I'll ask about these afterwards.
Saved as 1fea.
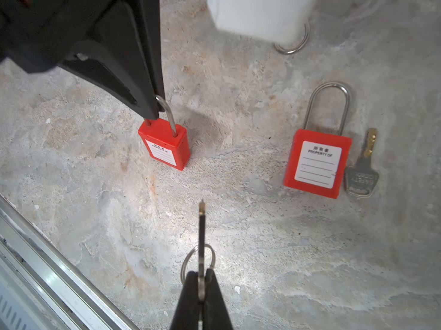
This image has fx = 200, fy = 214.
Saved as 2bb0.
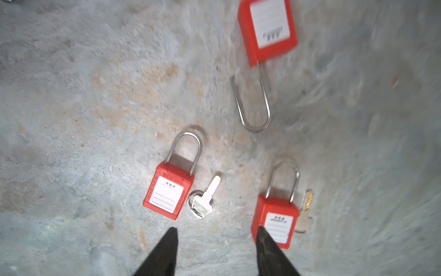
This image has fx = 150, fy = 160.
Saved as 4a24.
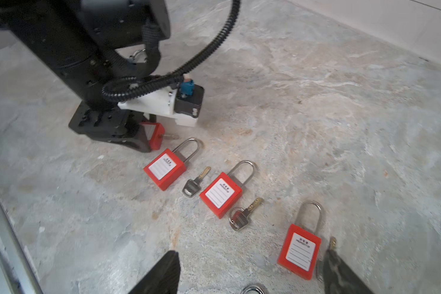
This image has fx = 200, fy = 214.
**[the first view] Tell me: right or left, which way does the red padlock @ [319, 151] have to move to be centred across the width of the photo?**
Left.

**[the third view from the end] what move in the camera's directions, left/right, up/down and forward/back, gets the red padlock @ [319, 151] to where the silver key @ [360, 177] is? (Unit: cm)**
Right by 3.8cm, down by 1.9cm, forward by 0.6cm.

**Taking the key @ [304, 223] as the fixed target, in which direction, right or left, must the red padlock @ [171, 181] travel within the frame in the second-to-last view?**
Right.

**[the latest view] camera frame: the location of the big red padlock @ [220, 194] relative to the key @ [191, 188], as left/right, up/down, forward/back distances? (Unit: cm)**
Right by 4.6cm, down by 0.4cm, back by 2.4cm.

